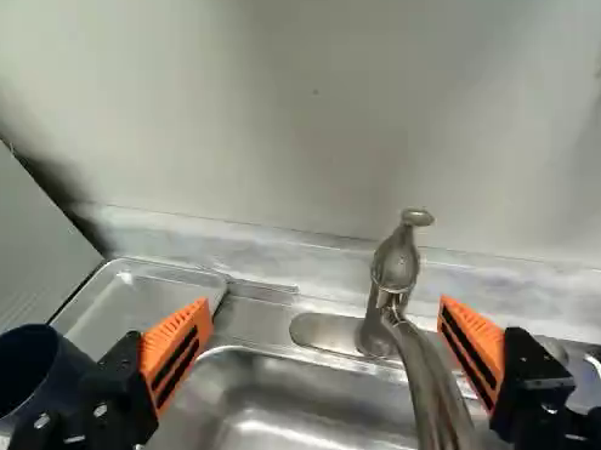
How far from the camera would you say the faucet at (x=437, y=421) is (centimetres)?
16.6 centimetres
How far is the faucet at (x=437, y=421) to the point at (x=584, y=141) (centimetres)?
28.8 centimetres
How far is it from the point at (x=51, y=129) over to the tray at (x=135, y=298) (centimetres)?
28.3 centimetres
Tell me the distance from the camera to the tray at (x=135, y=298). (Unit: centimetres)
51.5 centimetres
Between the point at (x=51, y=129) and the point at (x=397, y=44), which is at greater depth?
the point at (x=51, y=129)
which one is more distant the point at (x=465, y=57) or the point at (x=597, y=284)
the point at (x=597, y=284)
